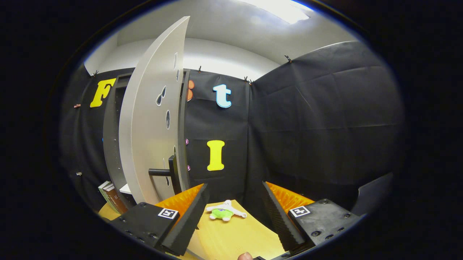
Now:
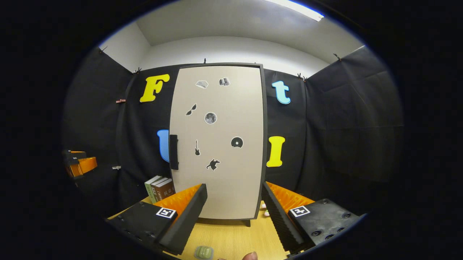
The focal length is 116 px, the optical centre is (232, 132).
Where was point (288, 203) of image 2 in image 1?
on the gripper
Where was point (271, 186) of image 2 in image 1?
on the gripper
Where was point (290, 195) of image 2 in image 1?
on the gripper
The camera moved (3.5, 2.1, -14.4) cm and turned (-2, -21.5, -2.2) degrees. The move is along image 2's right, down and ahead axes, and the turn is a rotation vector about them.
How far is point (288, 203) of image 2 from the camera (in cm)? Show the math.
Match in image 1: it moves with the camera, so can't triangulate
Depth by eye ≈ 8.1 cm
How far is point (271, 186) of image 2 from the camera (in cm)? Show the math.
Match in image 1: it moves with the camera, so can't triangulate
Depth by eye ≈ 12.6 cm
